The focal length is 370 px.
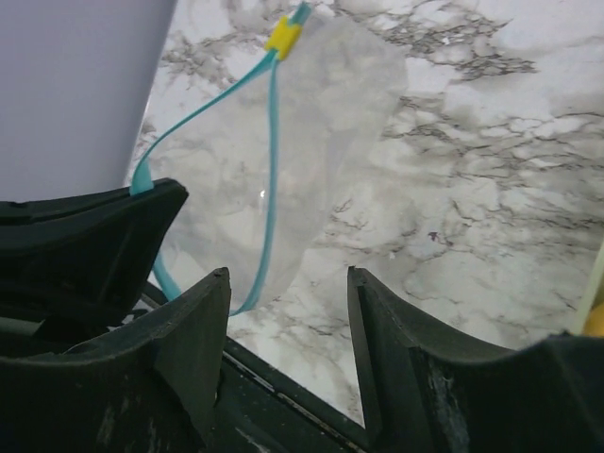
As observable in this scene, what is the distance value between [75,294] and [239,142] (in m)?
0.357

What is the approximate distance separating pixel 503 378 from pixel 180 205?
8.28 inches

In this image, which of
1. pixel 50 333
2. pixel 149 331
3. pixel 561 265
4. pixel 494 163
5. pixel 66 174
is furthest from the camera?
pixel 66 174

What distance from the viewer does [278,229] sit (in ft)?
1.490

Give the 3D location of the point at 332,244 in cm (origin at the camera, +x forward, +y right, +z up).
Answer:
(41.5, 3.1, -1.7)

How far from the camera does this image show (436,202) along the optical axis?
35.9 cm

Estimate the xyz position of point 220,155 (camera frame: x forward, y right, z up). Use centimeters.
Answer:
(51.8, -11.9, 10.4)

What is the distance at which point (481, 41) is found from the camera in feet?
1.149

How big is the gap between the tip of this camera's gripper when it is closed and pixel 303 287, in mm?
284

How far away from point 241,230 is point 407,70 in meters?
0.273

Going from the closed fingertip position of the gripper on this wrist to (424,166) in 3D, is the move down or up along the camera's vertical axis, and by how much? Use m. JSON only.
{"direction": "up", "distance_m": 0.082}

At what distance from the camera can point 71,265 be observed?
0.179m

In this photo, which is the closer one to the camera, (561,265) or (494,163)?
(561,265)

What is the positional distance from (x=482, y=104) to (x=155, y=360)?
14.36 inches

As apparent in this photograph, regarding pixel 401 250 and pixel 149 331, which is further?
pixel 401 250

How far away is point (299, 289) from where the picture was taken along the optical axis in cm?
43.1

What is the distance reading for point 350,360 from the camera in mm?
391

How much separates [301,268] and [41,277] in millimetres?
292

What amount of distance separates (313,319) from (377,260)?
0.332 ft

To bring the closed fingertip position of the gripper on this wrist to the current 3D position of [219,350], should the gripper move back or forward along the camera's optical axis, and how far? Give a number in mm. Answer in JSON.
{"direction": "back", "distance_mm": 20}

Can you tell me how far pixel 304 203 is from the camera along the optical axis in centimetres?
43.8

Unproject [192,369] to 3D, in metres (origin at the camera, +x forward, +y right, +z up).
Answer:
(0.098, -0.030, -0.037)

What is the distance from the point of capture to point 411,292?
36.4 cm

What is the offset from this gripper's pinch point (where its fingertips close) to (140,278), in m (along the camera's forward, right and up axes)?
(0.062, -0.089, -0.009)

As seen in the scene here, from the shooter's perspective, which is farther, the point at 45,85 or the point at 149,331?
the point at 45,85

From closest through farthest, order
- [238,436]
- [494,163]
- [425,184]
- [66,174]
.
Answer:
[494,163] → [425,184] → [238,436] → [66,174]

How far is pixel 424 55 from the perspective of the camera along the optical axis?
379mm
